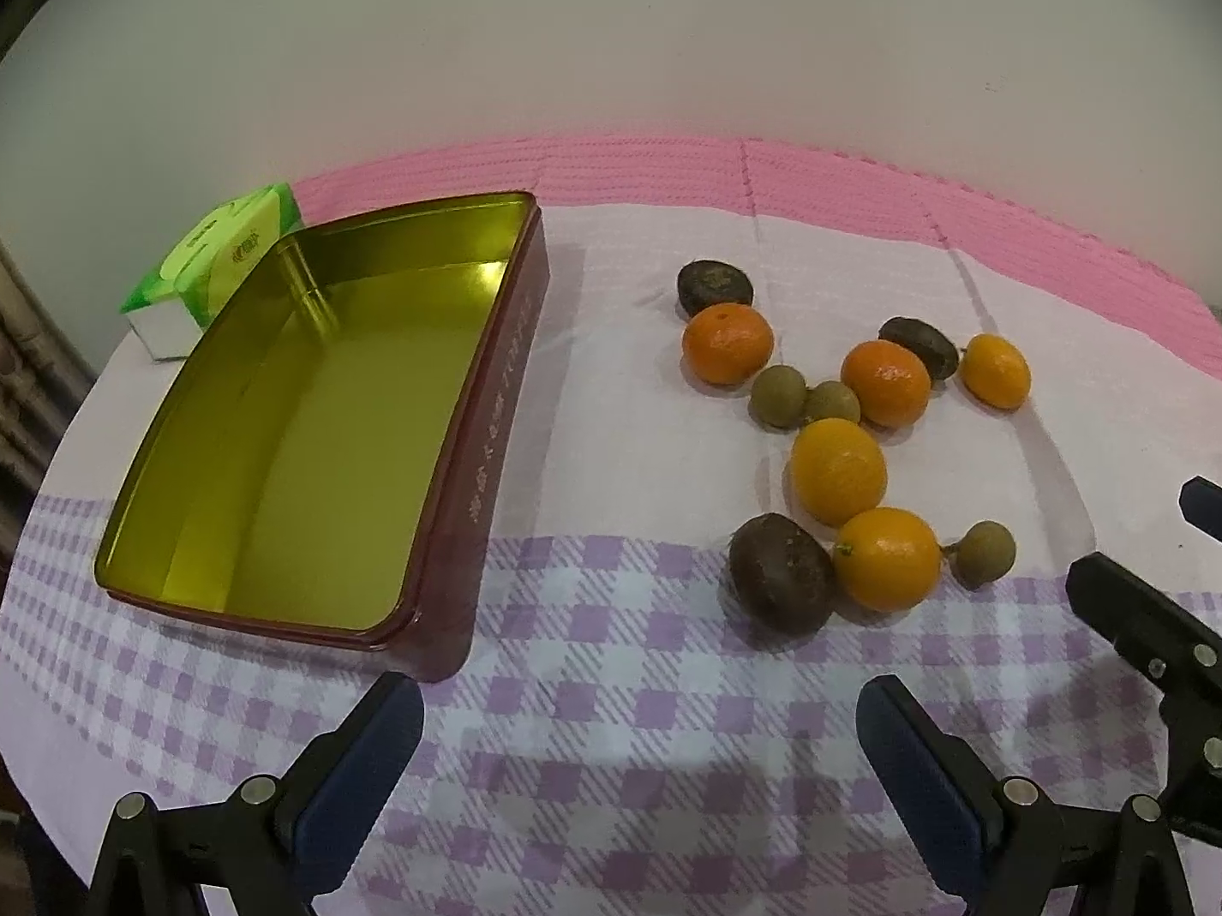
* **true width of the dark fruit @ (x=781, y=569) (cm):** 4.1
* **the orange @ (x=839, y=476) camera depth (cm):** 17.3
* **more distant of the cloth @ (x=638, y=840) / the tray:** tray
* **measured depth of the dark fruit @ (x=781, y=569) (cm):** 15.5
